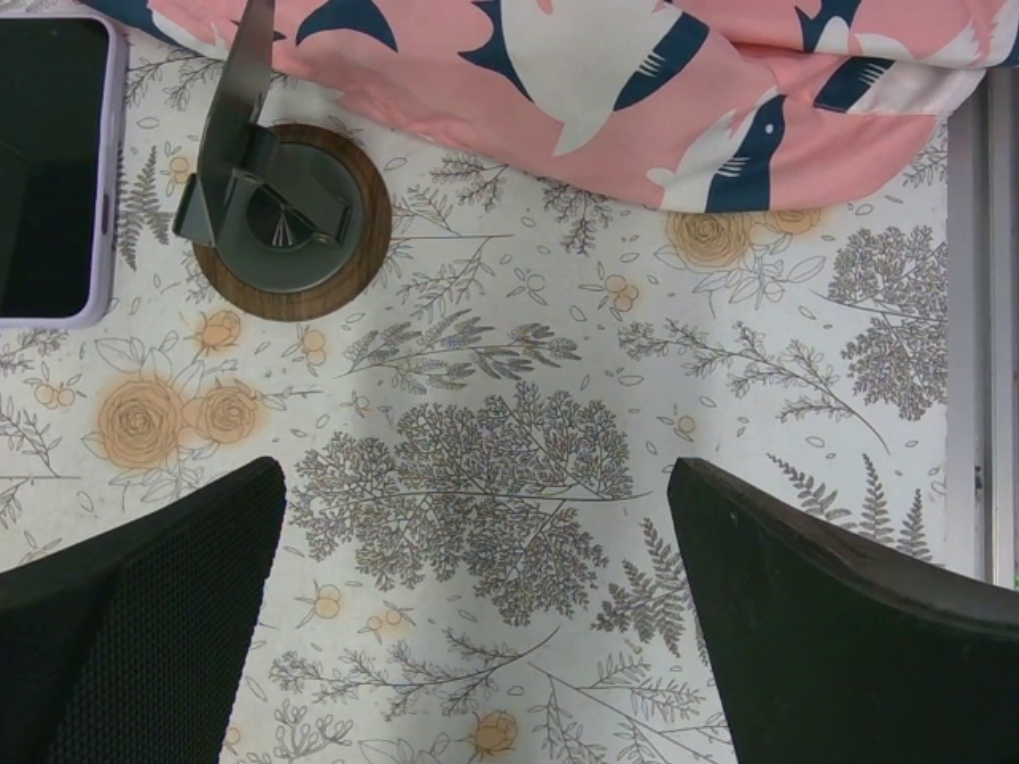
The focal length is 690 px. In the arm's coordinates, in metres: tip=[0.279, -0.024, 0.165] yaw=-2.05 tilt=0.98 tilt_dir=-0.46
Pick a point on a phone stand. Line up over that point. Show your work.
Phone stand: at (279, 191)
Spot straight below the gripper: (490, 468)
Error right in the image ≈ -0.079 m
Error up in the image ≈ 0.106 m
Image right, in the arm's axes = (cos(yaw), sin(yaw)) = (cos(-2.05), sin(-2.05)) = (-0.461, -0.887)
Image up, in the arm's axes = (-sin(yaw), cos(yaw)) = (0.887, -0.461)
Move = error right × image right + error up × image up = -0.079 × (-0.461, -0.887) + 0.106 × (0.887, -0.461) = (0.130, 0.021) m
New position = tip + move = (0.279, -0.024) + (0.130, 0.021) = (0.409, -0.003) m
Length of the move = √(0.130² + 0.021²) = 0.132 m
Lined up before the move (within 0.02 m)? 0.132 ≥ 0.02, so no
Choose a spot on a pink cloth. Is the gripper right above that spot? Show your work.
Pink cloth: at (687, 104)
Spot straight below the gripper: (490, 468)
Error right in the image ≈ 0.081 m
Error up in the image ≈ 0.146 m
Image right, in the arm's axes = (cos(yaw), sin(yaw)) = (cos(-2.05), sin(-2.05)) = (-0.461, -0.887)
Image up, in the arm's axes = (-sin(yaw), cos(yaw)) = (0.887, -0.461)
Move = error right × image right + error up × image up = 0.081 × (-0.461, -0.887) + 0.146 × (0.887, -0.461) = (0.092, -0.139) m
New position = tip + move = (0.279, -0.024) + (0.092, -0.139) = (0.371, -0.163) m
Length of the move = √(0.092² + (-0.139)²) = 0.167 m
Lined up (within 0.02 m)? 0.167 ≥ 0.02, so no
